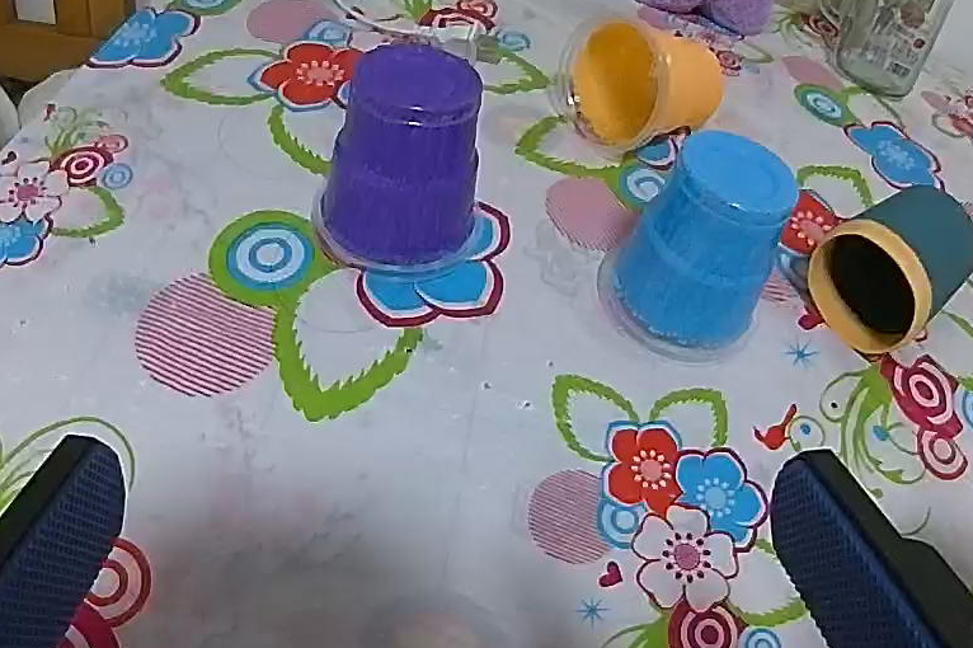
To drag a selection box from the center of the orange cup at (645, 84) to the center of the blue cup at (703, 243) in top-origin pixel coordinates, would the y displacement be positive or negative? Positive
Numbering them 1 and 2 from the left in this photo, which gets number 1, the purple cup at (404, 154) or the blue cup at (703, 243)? The purple cup
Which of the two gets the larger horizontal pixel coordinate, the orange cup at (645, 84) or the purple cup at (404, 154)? The orange cup
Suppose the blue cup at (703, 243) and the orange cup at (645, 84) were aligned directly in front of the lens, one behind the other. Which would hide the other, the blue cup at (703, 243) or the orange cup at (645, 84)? The blue cup
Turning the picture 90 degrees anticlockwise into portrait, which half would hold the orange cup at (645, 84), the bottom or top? Top
